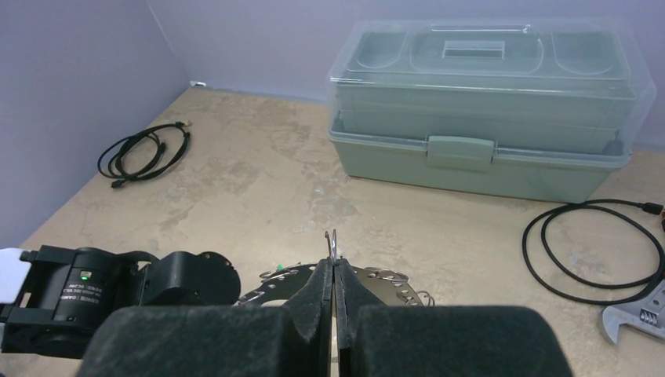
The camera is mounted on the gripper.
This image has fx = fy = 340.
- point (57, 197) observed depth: 0.730 m
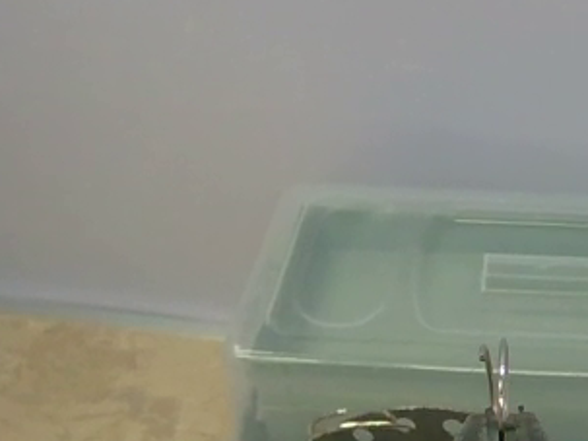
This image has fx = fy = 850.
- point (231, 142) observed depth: 0.747 m
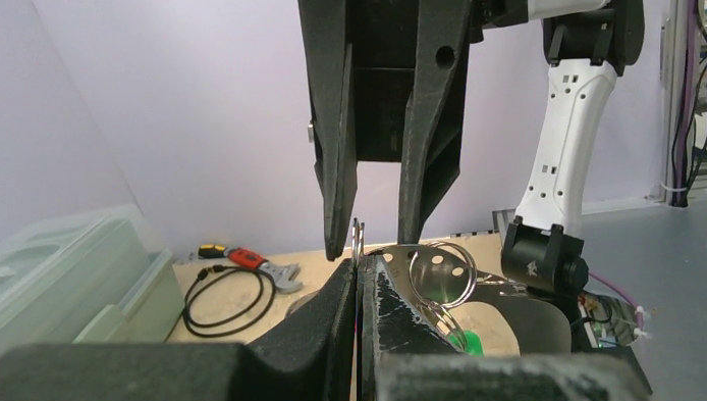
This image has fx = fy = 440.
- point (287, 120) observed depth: 0.806 m
